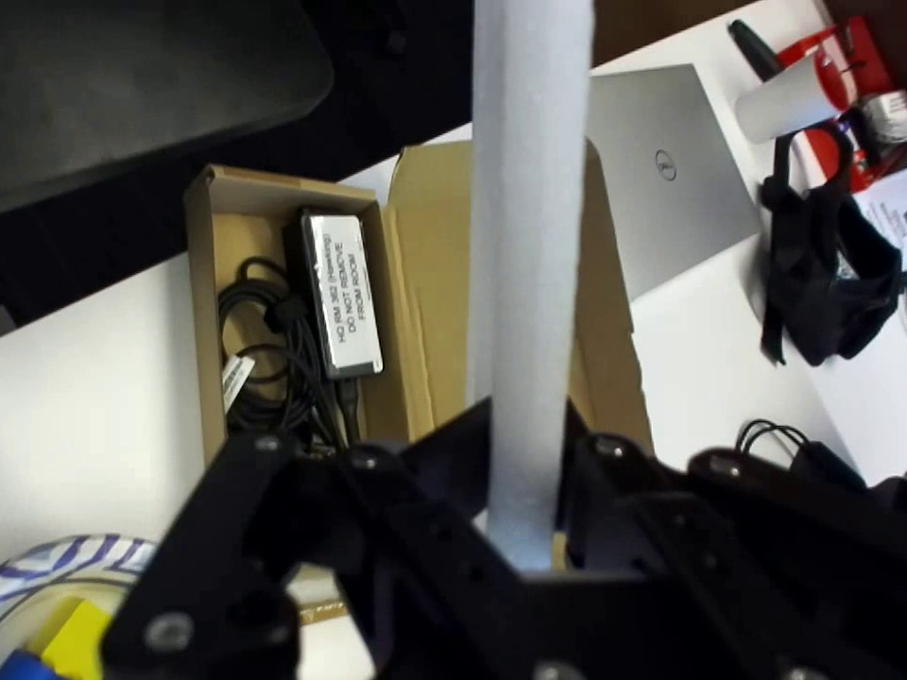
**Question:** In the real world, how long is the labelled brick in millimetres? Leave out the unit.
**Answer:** 107

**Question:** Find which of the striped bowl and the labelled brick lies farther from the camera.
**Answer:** labelled brick

